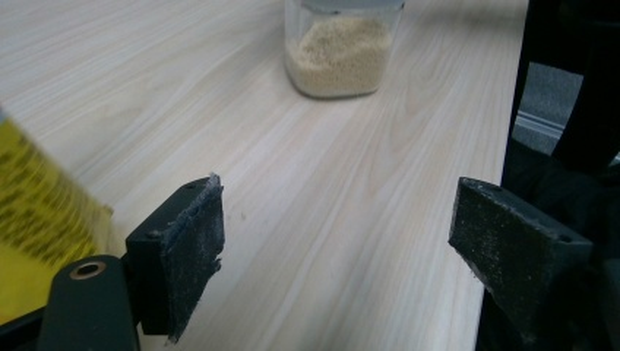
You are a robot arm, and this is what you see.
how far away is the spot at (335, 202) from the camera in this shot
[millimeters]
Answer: ~184 millimeters.
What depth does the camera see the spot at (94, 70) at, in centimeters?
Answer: ~24.8 centimeters.
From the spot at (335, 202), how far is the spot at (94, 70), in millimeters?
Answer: ~219 millimeters.
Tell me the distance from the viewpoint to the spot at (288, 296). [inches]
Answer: ~5.9 inches.
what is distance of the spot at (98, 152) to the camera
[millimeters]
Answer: ~196 millimeters.
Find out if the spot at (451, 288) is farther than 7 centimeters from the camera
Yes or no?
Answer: Yes.
